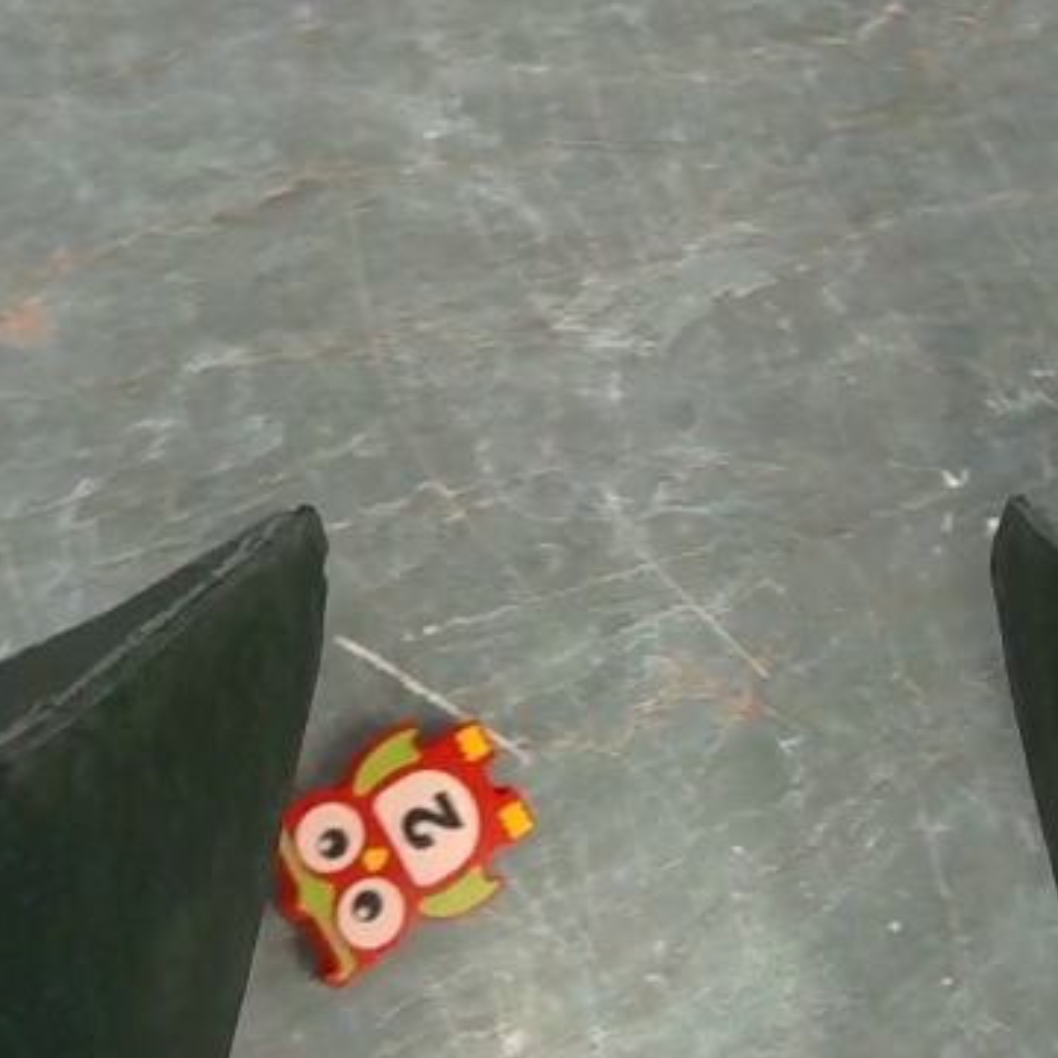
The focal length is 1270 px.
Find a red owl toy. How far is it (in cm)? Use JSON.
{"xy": [395, 839], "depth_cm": 34.9}
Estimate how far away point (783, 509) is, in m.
0.459
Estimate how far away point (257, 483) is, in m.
0.385
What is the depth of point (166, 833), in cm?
10.1
